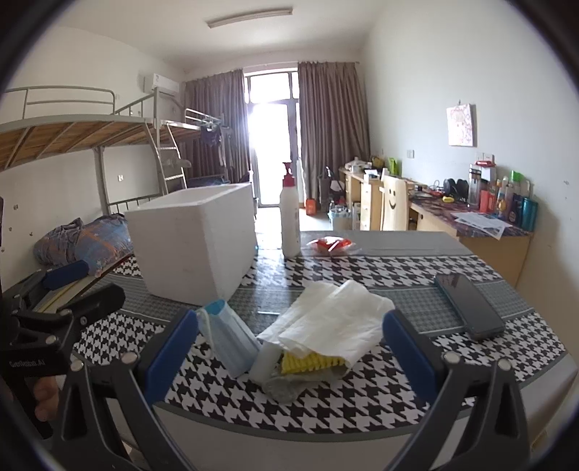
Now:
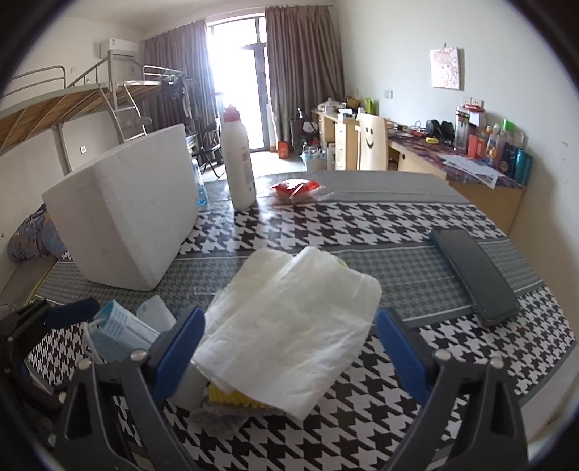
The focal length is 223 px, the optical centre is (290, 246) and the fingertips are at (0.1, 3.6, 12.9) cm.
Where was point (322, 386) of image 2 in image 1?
[362, 349]
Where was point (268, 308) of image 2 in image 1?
[329, 310]
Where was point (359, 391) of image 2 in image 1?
[380, 374]
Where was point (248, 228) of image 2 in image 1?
[296, 272]
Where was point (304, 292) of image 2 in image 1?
[349, 304]
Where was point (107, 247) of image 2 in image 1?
[193, 268]
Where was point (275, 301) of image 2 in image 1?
[333, 307]
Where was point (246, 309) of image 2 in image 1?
[314, 311]
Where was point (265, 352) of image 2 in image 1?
[328, 333]
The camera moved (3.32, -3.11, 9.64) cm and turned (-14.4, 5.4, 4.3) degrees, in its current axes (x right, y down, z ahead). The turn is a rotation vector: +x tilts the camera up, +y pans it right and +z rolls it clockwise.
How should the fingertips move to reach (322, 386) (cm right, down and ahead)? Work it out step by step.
In image 1: (362, 349)
Lens distortion: significant, but it mostly cancels in the depth
Corrected for the turn = (362, 349) rotated by (14.4, -5.4, -4.3) degrees = (340, 281)
Parallax in y = 281 - 386 = -105 px
Pixels from centre = 281 - 246 = 35 px
Depth = (focal length * move down - pixels from centre * move ahead) / parallax = (223 * (-3.11) - 35 * 9.64) / (-105) = (-693.53 - 337.4) / (-105) = -1030.93 / (-105) = 9.8 cm
Right of the camera ≈ 1.7 cm
Down from the camera ≈ 7.2 cm
From the fingertips = (right, down, depth) - fingertips = (1.7, 7.2, 9.8) - (0.1, 3.6, 12.9) = (1.6, 3.6, -3.1) cm
Would the fingertips close on that exact spot? no
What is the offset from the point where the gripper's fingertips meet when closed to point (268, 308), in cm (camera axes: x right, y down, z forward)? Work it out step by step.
In image 1: (329, 310)
Lens distortion: small
Corrected for the turn = (329, 310) rotated by (14.4, -5.4, -4.3) degrees = (309, 250)
Parallax in y = 250 - 308 = -58 px
Pixels from centre = 250 - 246 = 4 px
Depth = (focal length * move down - pixels from centre * move ahead) / parallax = (223 * (-3.11) - 4 * 9.64) / (-58) = (-693.53 - 38.56) / (-58) = -732.09 / (-58) = 12.6 cm
Right of the camera = (x - centre x) * depth / focal length = (268 - 290) * 12.6 / 223 = -1.2 cm
Down from the camera = (y - centre y) * depth / focal length = (308 - 246) * 12.6 / 223 = 3.5 cm
From the fingertips = (right, down, depth) - fingertips = (-1.2, 3.5, 12.6) - (0.1, 3.6, 12.9) = (-1.3, -0.1, -0.3) cm
Would the fingertips close on that exact spot? yes
